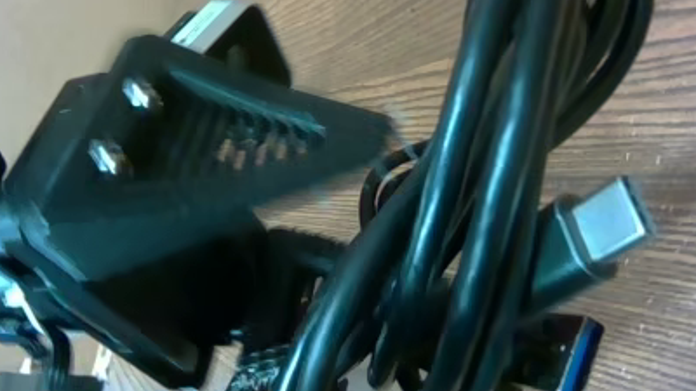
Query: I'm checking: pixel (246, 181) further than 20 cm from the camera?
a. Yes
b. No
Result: b
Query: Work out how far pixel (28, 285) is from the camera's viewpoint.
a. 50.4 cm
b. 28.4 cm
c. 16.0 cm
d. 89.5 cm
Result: c
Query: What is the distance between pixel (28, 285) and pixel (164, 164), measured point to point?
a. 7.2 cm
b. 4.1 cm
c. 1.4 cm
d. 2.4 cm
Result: a
